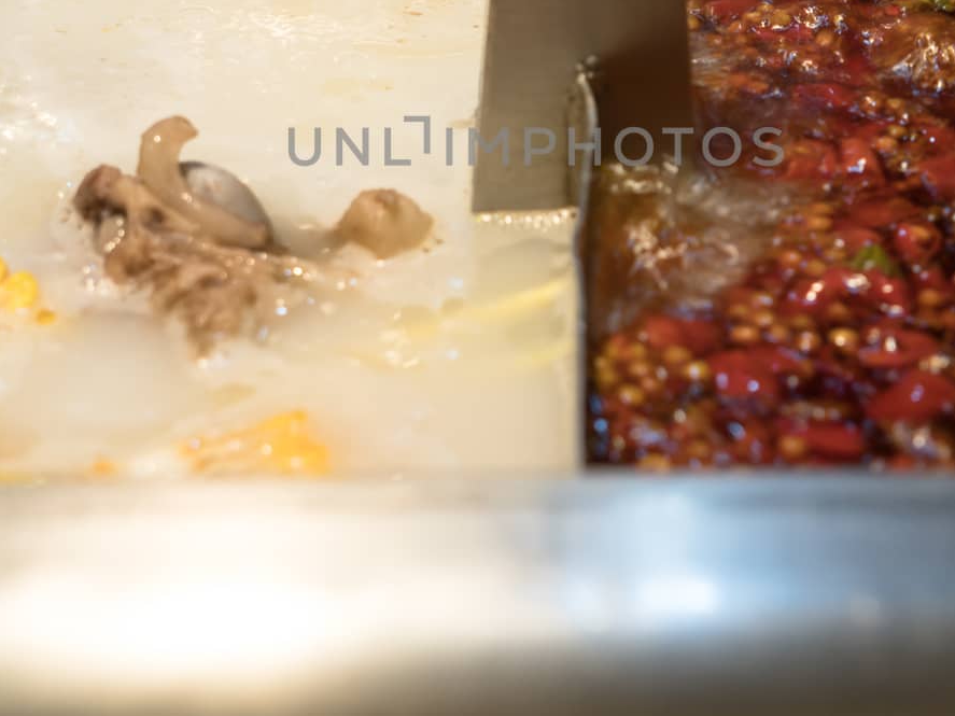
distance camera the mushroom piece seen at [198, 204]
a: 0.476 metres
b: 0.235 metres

a

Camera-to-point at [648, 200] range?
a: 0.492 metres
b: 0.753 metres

a

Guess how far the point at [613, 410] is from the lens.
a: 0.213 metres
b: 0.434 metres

b

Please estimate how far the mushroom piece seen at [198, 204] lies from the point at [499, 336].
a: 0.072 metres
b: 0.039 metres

a

